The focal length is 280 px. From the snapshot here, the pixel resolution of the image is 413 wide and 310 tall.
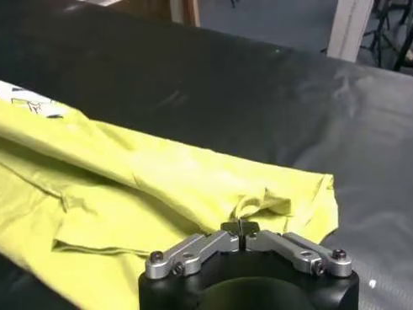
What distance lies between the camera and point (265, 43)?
0.53 m

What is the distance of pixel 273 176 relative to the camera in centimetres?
29.4

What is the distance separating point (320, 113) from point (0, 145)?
405 mm

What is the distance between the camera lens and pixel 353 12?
3.080 ft

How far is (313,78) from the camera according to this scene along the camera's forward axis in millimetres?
440

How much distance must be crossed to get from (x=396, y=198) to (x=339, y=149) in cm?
8.3

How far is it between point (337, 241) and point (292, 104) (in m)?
0.21

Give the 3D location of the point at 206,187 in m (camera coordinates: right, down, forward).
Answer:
(0.000, 0.033, 0.280)

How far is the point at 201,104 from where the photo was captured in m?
0.41

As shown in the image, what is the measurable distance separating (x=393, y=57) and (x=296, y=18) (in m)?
1.13

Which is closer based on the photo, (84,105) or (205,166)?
(205,166)

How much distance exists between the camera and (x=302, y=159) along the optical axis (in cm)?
32.1

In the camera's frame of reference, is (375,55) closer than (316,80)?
No

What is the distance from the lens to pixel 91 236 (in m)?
0.27

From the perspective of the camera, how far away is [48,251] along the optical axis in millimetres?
256

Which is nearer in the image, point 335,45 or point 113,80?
point 113,80

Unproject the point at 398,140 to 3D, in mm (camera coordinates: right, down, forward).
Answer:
(244, -19, 332)

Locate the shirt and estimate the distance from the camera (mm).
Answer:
(80, 169), 315 mm
